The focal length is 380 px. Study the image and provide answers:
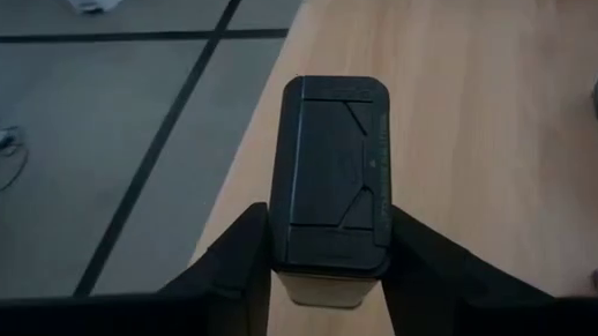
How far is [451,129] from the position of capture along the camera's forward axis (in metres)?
0.238

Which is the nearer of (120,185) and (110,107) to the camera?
(120,185)

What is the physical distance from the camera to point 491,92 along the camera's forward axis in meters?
0.244

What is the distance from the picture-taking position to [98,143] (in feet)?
5.608

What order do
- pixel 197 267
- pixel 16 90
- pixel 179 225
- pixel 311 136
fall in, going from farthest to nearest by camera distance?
pixel 16 90 > pixel 179 225 > pixel 311 136 > pixel 197 267

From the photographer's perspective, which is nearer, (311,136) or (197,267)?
(197,267)

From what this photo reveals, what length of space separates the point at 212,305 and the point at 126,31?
245.8 centimetres

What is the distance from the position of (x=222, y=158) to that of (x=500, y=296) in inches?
57.61

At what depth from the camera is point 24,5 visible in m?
2.650

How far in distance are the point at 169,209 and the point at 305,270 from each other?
4.684 ft

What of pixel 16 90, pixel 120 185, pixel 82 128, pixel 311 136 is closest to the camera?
pixel 311 136

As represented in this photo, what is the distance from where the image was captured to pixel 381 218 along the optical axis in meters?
0.086

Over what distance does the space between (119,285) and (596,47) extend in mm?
1415

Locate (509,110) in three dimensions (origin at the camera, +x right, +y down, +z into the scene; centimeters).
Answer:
(13.4, -3.7, 23.5)

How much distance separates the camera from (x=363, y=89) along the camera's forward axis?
101 millimetres

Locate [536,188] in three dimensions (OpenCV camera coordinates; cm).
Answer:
(22.5, 2.0, 35.2)

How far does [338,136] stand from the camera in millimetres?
95

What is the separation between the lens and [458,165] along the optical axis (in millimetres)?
225

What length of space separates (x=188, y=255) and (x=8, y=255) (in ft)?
2.659

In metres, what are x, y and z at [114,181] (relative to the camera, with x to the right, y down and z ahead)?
(-0.770, 0.057, 1.560)

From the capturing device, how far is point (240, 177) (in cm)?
26.2

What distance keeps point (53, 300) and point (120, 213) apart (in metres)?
1.591

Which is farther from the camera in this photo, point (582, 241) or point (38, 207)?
point (38, 207)
